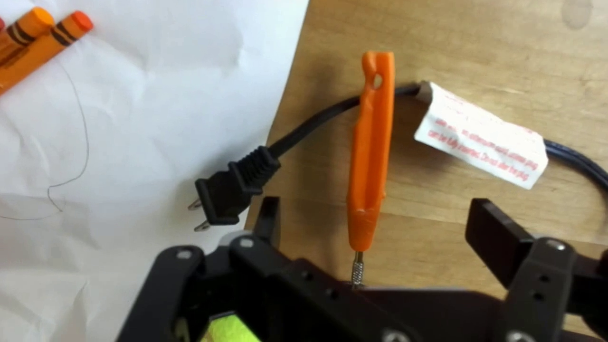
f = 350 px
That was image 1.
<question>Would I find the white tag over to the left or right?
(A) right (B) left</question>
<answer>(A)</answer>
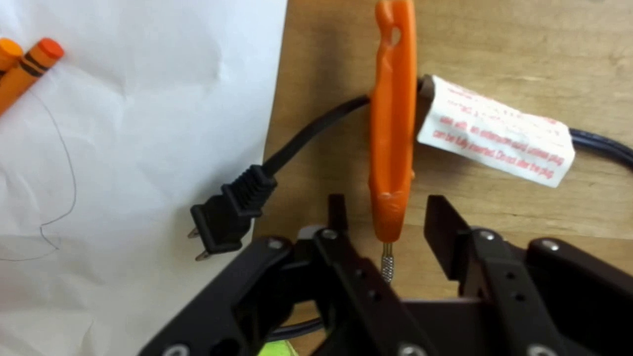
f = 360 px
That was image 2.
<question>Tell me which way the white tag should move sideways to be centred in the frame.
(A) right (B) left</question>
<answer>(B)</answer>
